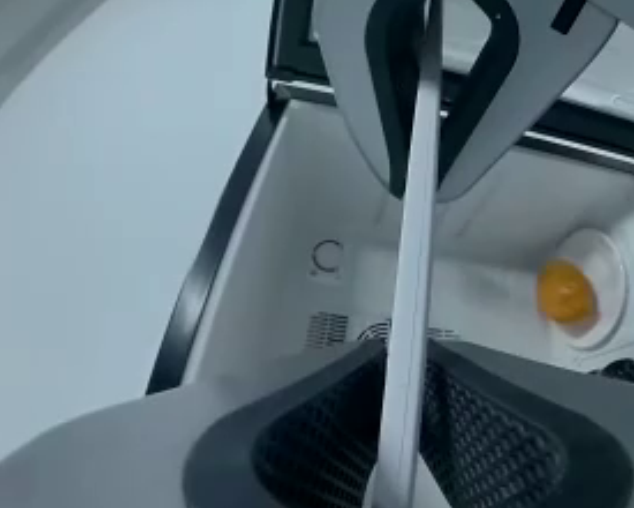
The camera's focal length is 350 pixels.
how far is it the surface at column 489, row 439 to the surface at column 303, row 81 26.5 cm
how far is it the surface at column 418, row 100 to the surface at column 425, row 241 5.2 cm
how far is it the surface at column 443, row 185 to the surface at column 289, row 386 9.2 cm
i need the depth for the surface at column 443, row 185 12.9 cm
